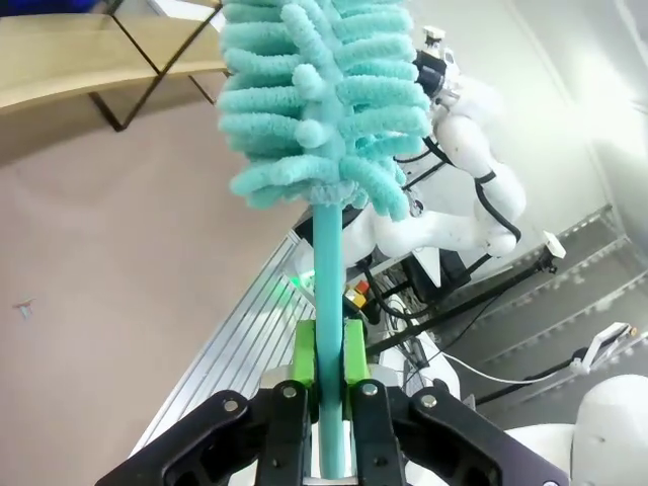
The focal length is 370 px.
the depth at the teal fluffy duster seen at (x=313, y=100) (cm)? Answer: The teal fluffy duster seen at (x=313, y=100) sits about 11.0 cm away.
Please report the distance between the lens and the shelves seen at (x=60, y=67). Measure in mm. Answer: The depth is 390 mm.
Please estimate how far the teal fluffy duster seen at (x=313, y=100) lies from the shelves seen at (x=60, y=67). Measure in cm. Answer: The distance is about 52.1 cm.
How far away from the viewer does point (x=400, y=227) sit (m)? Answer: Looks like 1.001 m.
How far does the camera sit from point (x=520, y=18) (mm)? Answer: Close to 2572 mm.
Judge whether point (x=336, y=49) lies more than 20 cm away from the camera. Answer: no
